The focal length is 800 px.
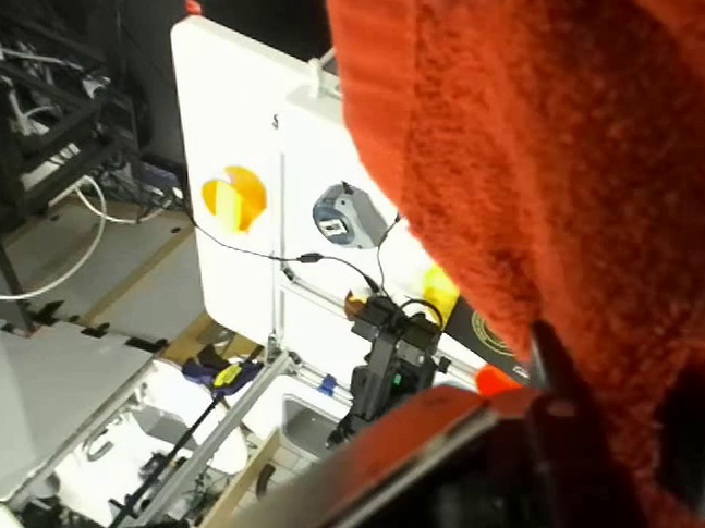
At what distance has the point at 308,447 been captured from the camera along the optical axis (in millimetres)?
1451

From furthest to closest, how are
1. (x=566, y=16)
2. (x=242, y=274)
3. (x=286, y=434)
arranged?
(x=286, y=434), (x=242, y=274), (x=566, y=16)

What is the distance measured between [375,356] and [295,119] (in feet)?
1.00

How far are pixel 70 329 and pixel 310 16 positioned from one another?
1.04m

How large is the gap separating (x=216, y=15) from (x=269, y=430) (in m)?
0.72

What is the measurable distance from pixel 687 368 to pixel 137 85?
136.7cm

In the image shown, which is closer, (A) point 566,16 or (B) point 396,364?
(A) point 566,16

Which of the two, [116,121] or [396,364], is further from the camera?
[116,121]

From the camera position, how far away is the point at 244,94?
1.00 metres

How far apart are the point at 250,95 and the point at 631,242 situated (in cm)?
91.3

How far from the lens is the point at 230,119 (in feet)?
3.44

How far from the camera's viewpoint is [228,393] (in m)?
1.34

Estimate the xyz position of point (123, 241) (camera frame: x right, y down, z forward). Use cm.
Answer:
(-59.2, -5.8, 220.5)

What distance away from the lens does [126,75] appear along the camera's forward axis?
4.593 feet

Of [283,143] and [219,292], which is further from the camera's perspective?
[219,292]

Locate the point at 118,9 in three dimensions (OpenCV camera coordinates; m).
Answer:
(-0.355, -0.392, 1.308)

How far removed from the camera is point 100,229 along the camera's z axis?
5.926 feet

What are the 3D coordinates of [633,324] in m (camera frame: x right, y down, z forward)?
(0.045, 0.010, 0.124)

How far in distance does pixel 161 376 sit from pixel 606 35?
5.709 ft

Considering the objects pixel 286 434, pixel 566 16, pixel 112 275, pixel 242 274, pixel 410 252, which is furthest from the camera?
pixel 112 275

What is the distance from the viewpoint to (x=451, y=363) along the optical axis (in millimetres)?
1048

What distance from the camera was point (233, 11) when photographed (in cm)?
123.5

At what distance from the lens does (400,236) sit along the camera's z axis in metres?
0.96
